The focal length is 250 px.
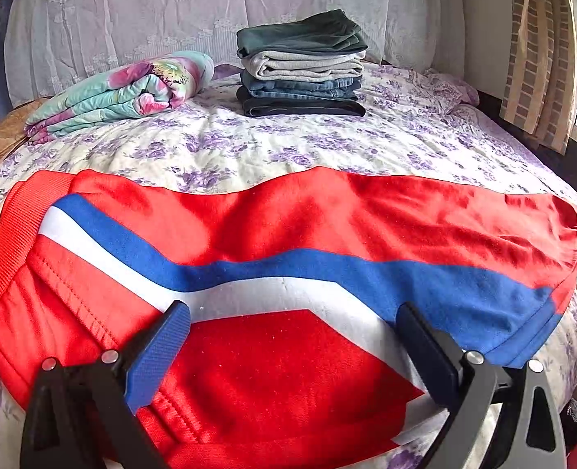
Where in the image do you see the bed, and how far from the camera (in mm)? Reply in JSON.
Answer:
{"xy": [254, 147], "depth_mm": 278}

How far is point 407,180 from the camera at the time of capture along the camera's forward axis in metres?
0.20

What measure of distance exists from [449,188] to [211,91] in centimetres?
62.7

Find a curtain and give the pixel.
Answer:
(540, 57)

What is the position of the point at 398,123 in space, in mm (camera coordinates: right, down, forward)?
(231, -234, 459)

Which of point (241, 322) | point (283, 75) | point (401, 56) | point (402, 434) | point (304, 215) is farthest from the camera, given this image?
point (401, 56)

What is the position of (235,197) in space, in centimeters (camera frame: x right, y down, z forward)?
(-3.8, -2.7, 17.7)

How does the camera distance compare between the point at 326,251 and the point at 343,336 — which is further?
the point at 326,251

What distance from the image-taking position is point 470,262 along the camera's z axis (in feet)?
0.42

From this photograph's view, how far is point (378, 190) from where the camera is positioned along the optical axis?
0.19 metres

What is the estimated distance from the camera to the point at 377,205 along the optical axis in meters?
0.18

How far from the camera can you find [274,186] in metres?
0.18

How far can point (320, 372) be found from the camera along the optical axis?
83mm

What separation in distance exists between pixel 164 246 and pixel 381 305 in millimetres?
116

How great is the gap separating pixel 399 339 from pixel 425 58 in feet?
3.48

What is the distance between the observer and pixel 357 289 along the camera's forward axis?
118mm

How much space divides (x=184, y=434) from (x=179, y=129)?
336mm

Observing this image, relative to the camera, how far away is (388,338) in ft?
0.31

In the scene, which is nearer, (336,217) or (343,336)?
(343,336)

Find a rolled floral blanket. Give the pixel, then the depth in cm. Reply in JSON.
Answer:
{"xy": [119, 94], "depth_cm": 34.9}
